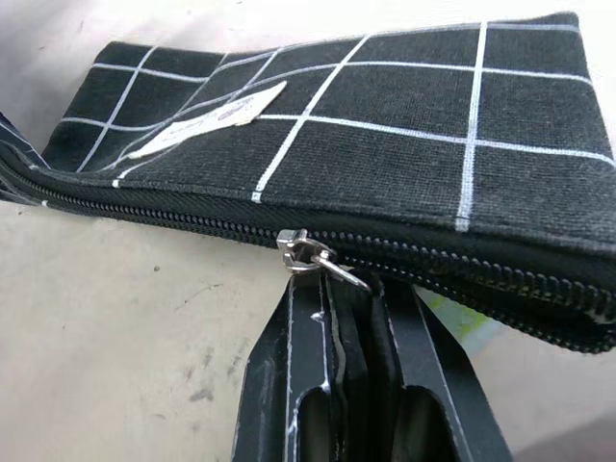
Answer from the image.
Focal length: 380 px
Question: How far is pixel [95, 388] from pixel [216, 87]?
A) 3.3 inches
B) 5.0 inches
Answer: B) 5.0 inches

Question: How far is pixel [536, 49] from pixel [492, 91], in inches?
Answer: 1.0 inches

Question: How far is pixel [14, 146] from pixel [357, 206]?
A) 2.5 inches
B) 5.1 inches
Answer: B) 5.1 inches

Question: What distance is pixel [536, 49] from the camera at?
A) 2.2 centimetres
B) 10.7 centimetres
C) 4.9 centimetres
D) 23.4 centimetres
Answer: B) 10.7 centimetres

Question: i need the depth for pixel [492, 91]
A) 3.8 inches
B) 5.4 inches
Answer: A) 3.8 inches

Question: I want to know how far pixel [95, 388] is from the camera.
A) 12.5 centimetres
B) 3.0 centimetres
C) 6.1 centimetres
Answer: A) 12.5 centimetres

